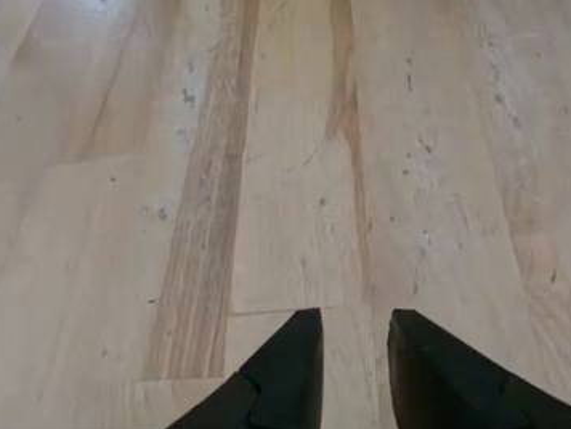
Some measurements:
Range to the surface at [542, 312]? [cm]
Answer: 14.8 centimeters.
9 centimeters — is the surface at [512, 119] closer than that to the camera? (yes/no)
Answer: No.
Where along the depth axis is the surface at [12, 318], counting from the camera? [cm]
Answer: 18.9 centimeters, roughly.
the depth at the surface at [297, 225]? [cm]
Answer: 18.7 centimeters, roughly.
